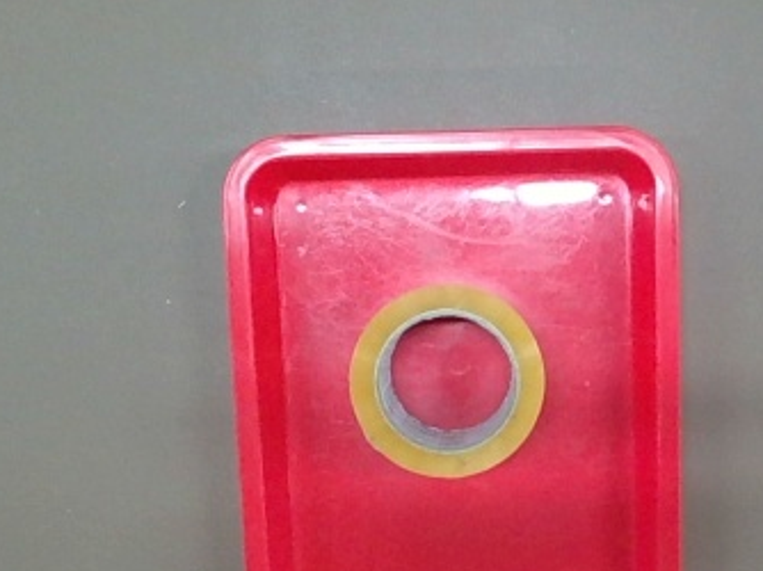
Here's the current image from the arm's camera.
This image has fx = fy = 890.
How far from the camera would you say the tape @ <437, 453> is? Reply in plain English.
The camera is 505mm from the tape @ <437, 453>.

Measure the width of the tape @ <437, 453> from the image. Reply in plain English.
The tape @ <437, 453>: about 109mm.

